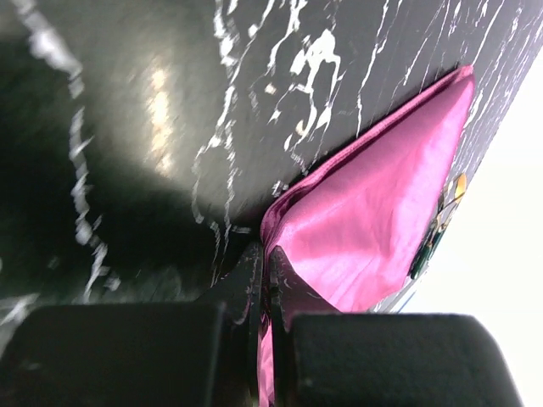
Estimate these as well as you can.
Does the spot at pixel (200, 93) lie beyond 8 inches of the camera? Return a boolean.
false

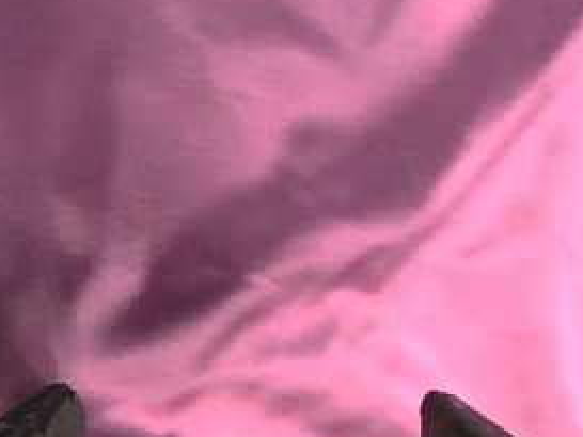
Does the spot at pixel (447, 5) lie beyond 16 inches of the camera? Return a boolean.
false

